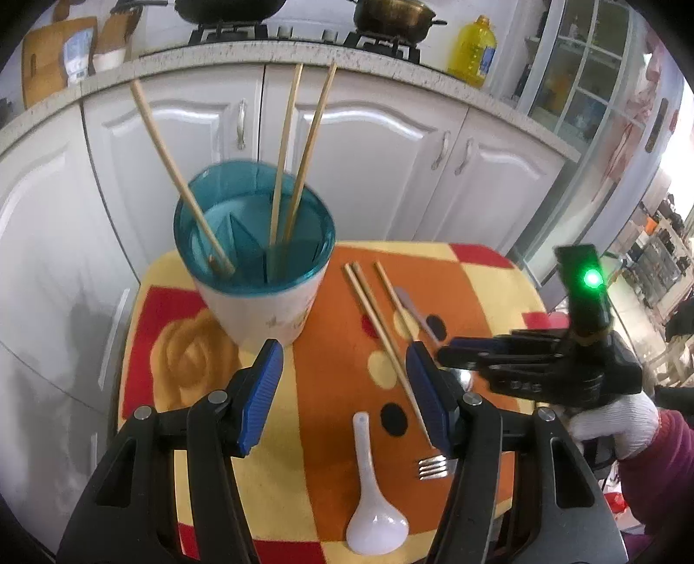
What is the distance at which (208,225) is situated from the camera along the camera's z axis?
20.4 centimetres

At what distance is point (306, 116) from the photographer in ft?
1.52

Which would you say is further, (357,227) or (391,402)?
(357,227)

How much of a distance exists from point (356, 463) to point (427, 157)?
2.039 ft

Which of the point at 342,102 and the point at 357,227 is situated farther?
the point at 357,227

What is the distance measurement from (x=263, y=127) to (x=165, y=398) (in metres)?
0.51

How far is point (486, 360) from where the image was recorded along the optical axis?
0.17 meters

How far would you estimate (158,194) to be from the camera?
0.52 metres

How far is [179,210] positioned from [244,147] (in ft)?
1.35

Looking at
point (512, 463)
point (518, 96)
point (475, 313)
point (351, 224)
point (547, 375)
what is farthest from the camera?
point (518, 96)

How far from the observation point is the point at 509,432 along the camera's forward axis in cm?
6.3

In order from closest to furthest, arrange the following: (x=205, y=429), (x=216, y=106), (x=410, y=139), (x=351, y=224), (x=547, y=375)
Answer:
(x=205, y=429) → (x=547, y=375) → (x=216, y=106) → (x=410, y=139) → (x=351, y=224)

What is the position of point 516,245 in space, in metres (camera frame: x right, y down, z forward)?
(0.690, -0.150, 0.897)

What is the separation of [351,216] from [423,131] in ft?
0.95

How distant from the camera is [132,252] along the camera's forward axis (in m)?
0.64

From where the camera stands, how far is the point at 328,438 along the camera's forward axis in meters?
0.21

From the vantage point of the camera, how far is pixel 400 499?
0.586 ft

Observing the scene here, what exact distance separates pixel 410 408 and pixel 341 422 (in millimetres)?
71

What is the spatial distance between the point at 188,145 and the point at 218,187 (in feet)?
1.31

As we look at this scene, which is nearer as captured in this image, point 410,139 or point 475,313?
point 475,313

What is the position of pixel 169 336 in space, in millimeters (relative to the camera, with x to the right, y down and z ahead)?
(-184, 56, 235)

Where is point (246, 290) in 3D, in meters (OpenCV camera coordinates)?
(-0.059, 0.004, 0.157)

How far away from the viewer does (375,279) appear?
343 millimetres
